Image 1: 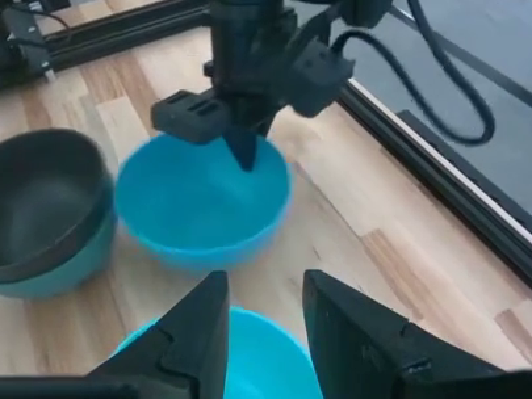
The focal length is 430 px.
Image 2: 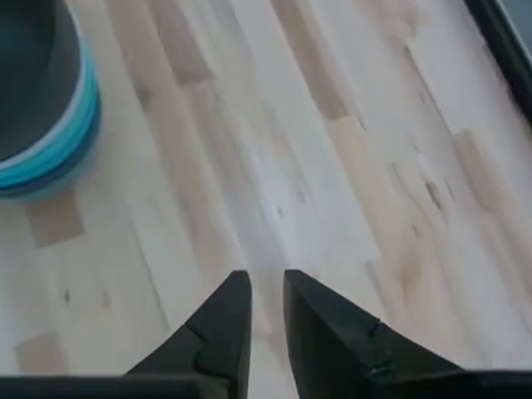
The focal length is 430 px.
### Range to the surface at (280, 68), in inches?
I'd say 18.3 inches.

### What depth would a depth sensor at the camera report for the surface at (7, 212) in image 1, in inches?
14.6 inches from the camera.

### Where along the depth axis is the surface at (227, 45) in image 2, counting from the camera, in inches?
18.1 inches from the camera.

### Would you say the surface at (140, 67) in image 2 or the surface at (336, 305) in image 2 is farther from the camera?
The surface at (140, 67) in image 2 is deeper.

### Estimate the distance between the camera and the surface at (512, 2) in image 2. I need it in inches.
It's about 21.9 inches away.

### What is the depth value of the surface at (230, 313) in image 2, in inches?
It's 3.1 inches away.

